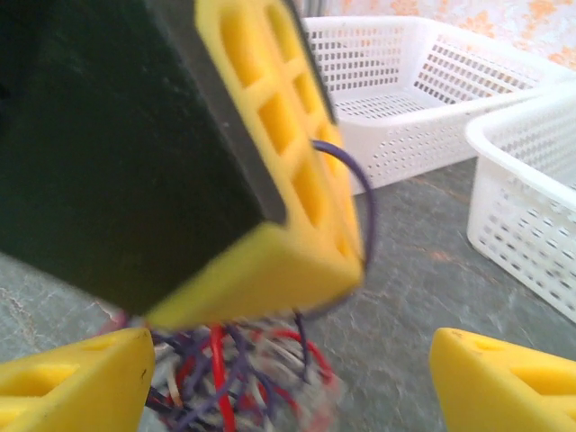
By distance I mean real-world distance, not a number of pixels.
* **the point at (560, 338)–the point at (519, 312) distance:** 2.9 cm
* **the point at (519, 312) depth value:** 26.7 cm
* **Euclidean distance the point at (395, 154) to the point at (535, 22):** 35.9 cm
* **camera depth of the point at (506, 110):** 28.6 cm
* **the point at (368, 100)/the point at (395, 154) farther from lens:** the point at (368, 100)
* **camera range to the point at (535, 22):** 47.2 cm
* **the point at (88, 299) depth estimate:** 23.9 cm
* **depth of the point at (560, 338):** 25.3 cm
